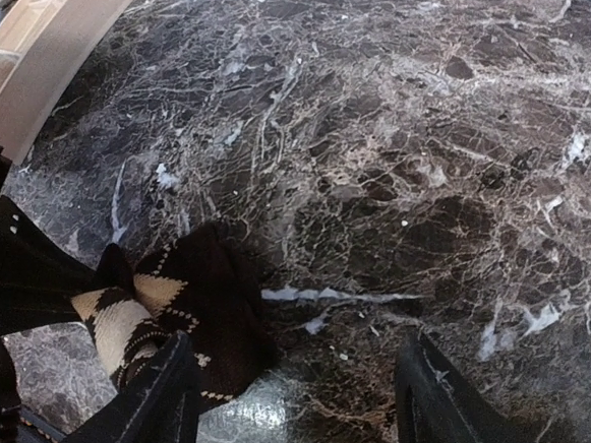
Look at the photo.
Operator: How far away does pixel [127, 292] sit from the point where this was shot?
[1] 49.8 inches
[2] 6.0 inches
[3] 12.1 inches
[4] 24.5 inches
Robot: [2] 6.0 inches
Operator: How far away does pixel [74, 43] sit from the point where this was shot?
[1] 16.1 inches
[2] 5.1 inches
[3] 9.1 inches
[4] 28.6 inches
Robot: [3] 9.1 inches
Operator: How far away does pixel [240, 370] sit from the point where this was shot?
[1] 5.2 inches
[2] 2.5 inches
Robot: [1] 5.2 inches
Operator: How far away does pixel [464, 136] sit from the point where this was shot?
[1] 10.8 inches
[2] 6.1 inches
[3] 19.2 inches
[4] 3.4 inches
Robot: [2] 6.1 inches
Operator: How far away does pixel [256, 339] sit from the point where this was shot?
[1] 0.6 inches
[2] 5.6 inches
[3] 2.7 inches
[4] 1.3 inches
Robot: [2] 5.6 inches
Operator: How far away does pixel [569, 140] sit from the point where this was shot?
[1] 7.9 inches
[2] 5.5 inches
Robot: [2] 5.5 inches
